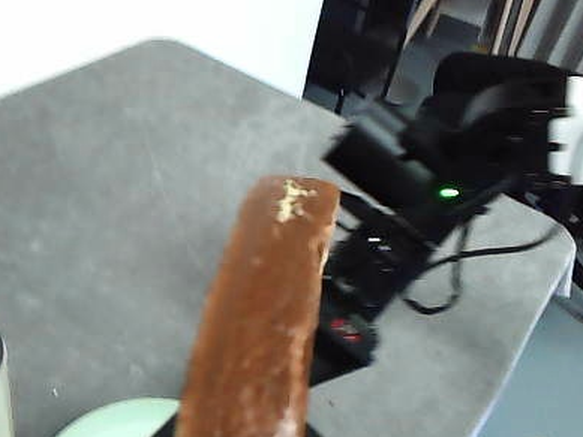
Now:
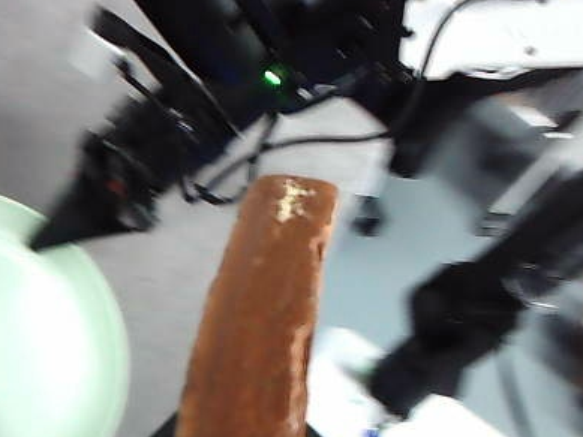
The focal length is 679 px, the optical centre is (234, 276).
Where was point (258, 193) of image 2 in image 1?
moved
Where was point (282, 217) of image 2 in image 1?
moved
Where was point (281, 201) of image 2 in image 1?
moved
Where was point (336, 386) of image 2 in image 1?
out of view
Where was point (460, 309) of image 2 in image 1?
out of view
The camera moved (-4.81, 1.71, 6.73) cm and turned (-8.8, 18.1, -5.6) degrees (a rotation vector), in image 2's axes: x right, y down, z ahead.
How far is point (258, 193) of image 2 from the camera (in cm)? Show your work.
In image 1: it moved, so can't triangulate
Depth by eye ≈ 10.7 cm
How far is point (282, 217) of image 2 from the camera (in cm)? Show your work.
In image 1: it moved, so can't triangulate
Depth by eye ≈ 10.1 cm
